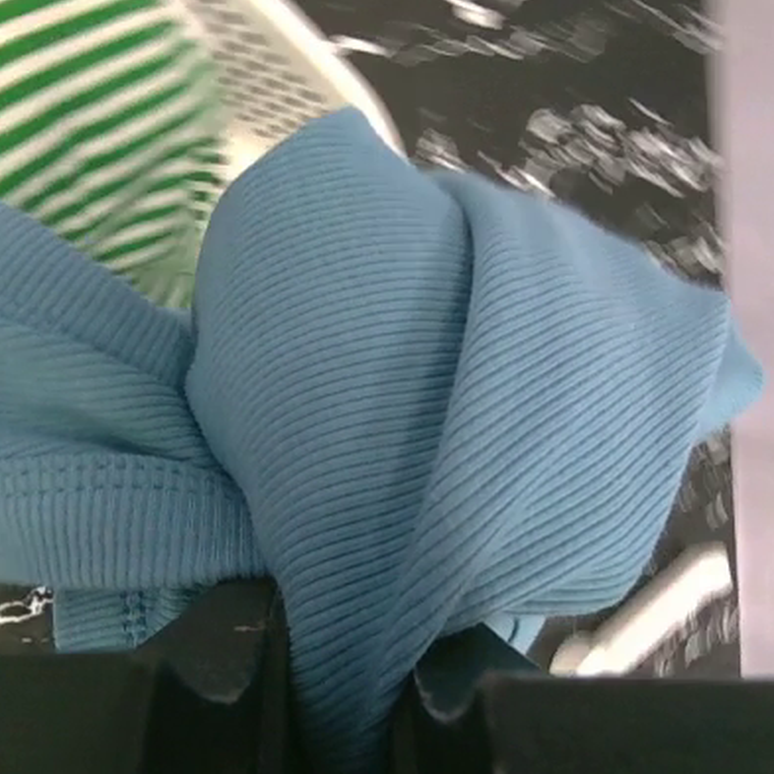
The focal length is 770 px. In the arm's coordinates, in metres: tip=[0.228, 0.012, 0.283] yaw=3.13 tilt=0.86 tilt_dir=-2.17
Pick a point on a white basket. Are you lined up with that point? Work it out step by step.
White basket: pixel (284, 77)
Spot straight below the gripper: (42, 389)
Offset right in the picture: about 0.097 m
Offset up in the picture: about 0.144 m
Picture right, in the arm's axes = (cos(yaw), sin(yaw)) = (cos(3.13), sin(3.13)) = (-1.000, 0.012)
Picture up, in the arm's axes = (-sin(yaw), cos(yaw)) = (-0.012, -1.000)
Move = offset right * picture right + offset up * picture up = 0.097 * (-1.000, 0.012) + 0.144 * (-0.012, -1.000) = (-0.099, -0.143) m
Target = tip + move = (0.228, 0.012) + (-0.099, -0.143) = (0.129, -0.131) m
Distance to move = sqrt((-0.099)^2 + (-0.143)^2) = 0.174 m
Lined up (within 0.02 m)? 0.174 >= 0.02, so no
